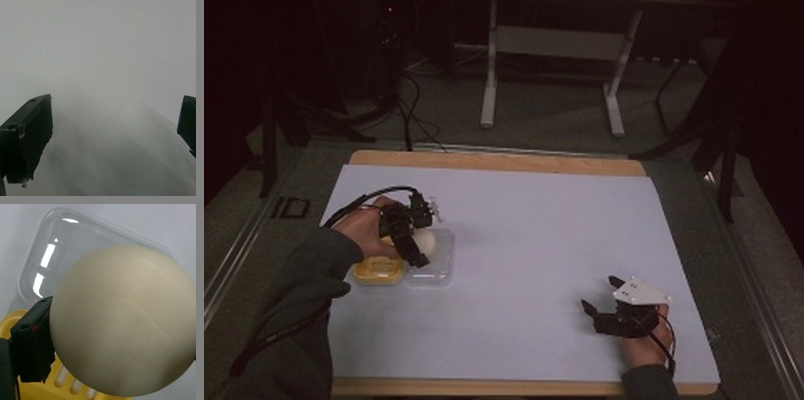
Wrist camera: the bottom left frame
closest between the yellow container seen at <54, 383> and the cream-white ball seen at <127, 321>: the cream-white ball
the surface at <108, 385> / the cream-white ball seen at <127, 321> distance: 2.9 centimeters
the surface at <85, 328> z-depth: 7.0 centimeters
